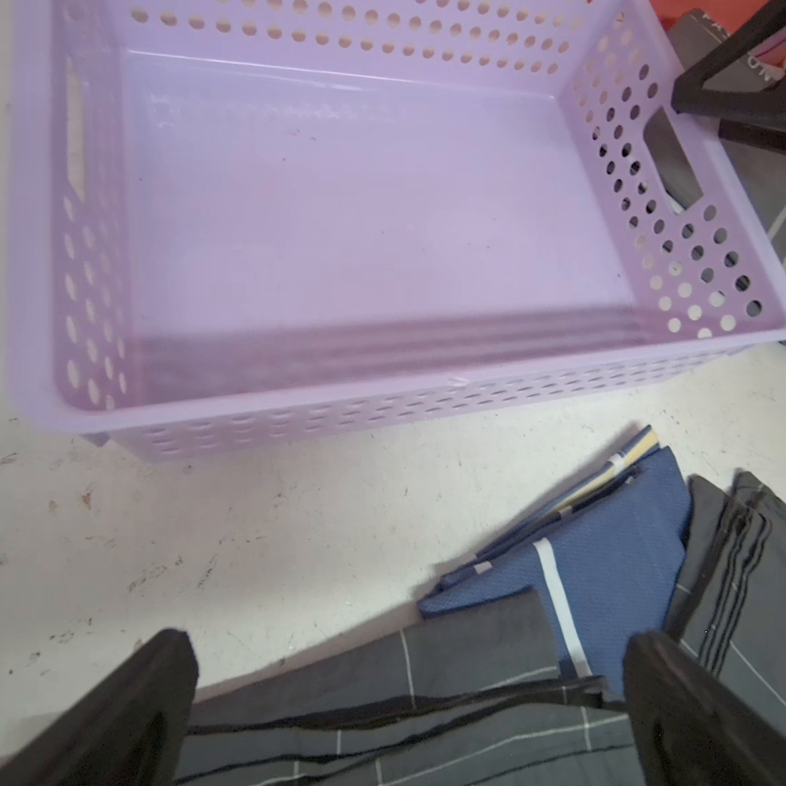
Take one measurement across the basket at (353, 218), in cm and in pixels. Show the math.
Physical size: about 33.9 cm
Opposite edges: (9, 230), (763, 230)
Apparent size = 763 - 9 = 754 px
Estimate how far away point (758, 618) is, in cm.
25.6
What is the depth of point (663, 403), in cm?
29.6
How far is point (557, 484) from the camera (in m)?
0.255
